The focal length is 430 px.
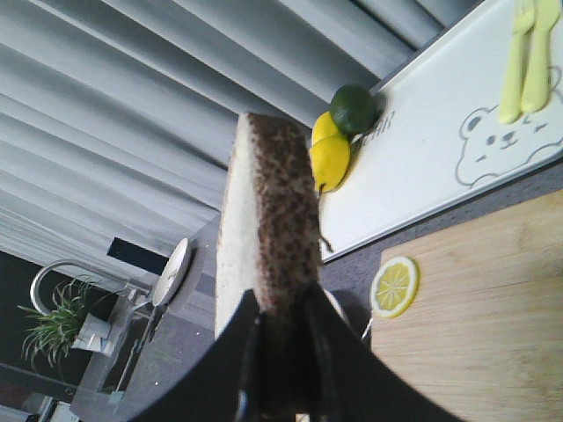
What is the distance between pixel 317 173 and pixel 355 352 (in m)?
0.537

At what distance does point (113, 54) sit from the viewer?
31.92 inches

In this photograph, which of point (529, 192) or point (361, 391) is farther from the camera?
point (529, 192)

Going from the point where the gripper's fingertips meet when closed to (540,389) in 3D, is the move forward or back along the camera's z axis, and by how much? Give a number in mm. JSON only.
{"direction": "forward", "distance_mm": 130}

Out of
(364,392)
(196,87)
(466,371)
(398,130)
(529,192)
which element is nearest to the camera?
(364,392)

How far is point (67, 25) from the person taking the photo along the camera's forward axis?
2.576 feet

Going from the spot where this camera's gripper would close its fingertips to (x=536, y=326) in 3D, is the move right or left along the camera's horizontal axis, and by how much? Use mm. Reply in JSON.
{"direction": "right", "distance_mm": 154}

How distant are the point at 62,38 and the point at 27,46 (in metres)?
0.082

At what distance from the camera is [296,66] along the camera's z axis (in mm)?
710

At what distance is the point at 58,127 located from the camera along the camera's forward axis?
105.8cm

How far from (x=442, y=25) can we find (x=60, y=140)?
1007 mm

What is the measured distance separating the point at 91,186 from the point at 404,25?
3.459ft

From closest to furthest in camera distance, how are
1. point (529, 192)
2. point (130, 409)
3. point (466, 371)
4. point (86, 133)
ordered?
point (466, 371), point (529, 192), point (86, 133), point (130, 409)

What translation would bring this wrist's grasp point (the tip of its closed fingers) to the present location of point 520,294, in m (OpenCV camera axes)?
(0.155, 0.029, 0.169)

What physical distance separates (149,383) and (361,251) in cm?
80.0

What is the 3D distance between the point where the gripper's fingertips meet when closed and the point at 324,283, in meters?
0.425

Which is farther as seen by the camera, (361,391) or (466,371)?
(466,371)

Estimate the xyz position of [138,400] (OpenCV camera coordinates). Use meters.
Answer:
(-0.352, 0.501, 1.097)

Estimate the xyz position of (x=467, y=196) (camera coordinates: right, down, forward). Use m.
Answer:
(0.165, -0.004, 0.380)

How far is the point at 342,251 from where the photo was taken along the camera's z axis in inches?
20.35

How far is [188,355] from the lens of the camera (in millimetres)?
886

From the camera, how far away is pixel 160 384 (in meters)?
0.975

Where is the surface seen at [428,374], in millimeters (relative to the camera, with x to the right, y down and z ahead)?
(110, 127, 319)

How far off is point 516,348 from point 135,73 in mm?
777

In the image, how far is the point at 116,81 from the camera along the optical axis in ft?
2.800

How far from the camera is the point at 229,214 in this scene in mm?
144

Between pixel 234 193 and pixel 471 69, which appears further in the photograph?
pixel 471 69
